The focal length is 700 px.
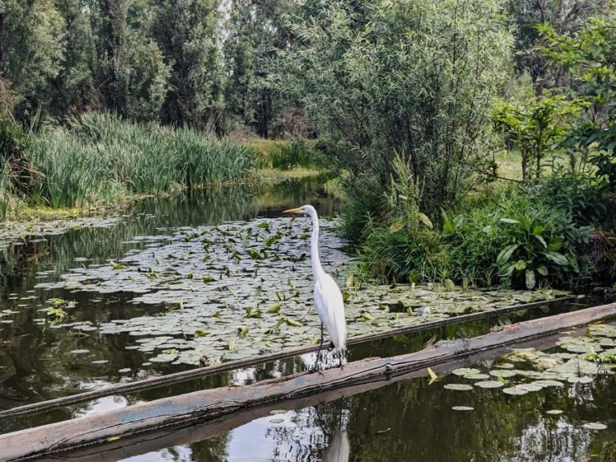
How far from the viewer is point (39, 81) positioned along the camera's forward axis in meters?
29.9

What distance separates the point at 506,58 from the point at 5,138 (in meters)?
10.2

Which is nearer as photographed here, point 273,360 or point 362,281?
point 273,360

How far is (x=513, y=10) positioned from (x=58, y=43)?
2210cm

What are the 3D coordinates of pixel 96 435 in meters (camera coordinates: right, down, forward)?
(-1.16, 1.12, 3.89)

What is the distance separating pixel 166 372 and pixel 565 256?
4917mm

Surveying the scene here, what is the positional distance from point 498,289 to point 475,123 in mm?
2532

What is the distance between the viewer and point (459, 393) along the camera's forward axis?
4808 millimetres

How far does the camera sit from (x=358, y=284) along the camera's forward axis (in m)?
8.23

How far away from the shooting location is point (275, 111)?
129 ft

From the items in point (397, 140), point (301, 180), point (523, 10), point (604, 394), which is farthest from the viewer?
point (523, 10)

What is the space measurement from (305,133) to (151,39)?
28.2ft

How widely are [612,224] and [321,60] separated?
16.3ft

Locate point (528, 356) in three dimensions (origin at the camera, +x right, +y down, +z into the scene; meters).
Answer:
(1.71, 0.97, 5.36)

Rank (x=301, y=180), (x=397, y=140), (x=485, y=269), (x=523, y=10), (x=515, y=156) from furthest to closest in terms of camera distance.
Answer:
(x=523, y=10) → (x=301, y=180) → (x=515, y=156) → (x=397, y=140) → (x=485, y=269)

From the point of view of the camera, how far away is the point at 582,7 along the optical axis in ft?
103

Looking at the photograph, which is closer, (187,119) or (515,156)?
(515,156)

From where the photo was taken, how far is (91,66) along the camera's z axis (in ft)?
107

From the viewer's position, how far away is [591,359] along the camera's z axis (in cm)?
523

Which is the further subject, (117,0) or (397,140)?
(117,0)

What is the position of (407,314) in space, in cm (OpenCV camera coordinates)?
(96, 81, 670)

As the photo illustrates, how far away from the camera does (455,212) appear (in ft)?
31.3

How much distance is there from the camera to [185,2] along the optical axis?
31708mm
